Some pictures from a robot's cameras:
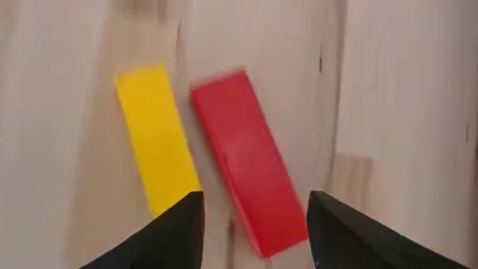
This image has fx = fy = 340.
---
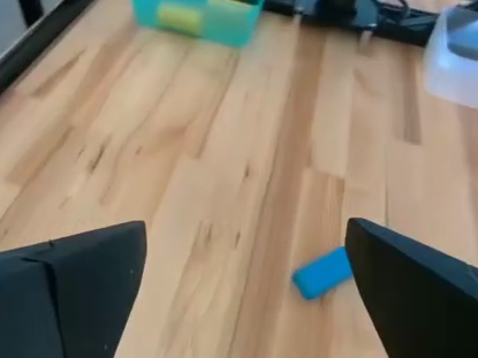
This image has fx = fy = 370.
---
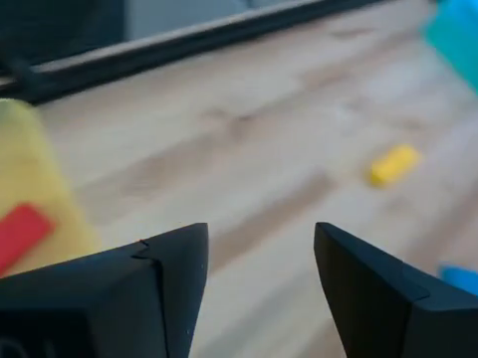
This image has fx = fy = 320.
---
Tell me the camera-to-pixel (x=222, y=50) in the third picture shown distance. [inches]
16.0 in

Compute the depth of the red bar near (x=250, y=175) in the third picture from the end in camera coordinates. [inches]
6.4 in

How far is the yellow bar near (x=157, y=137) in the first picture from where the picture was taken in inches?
6.2 in

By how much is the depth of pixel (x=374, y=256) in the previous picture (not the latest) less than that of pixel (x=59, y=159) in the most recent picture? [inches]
7.8 in

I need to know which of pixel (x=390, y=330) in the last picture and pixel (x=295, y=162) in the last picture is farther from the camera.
Pixel (x=295, y=162) in the last picture

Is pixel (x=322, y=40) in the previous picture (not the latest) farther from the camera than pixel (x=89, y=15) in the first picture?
Yep

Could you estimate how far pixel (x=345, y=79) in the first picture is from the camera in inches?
7.8 in

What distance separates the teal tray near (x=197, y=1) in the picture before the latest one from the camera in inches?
19.2 in

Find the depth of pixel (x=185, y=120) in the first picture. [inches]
6.9 in

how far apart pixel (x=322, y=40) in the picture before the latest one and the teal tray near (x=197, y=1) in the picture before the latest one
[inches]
7.6 in

